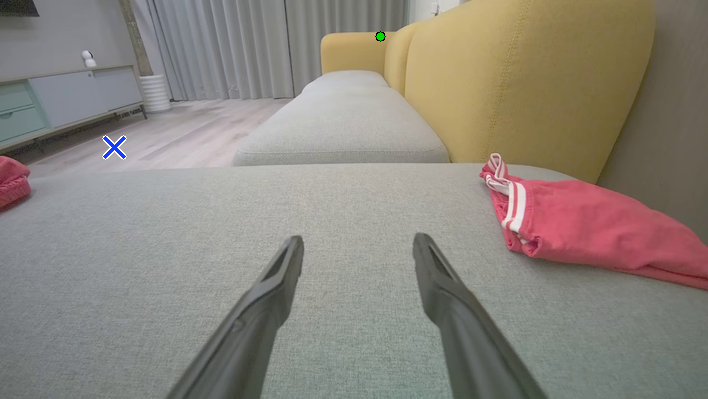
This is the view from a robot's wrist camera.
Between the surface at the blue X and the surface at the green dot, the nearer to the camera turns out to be the surface at the blue X.
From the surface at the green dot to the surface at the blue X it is 2.424 m.
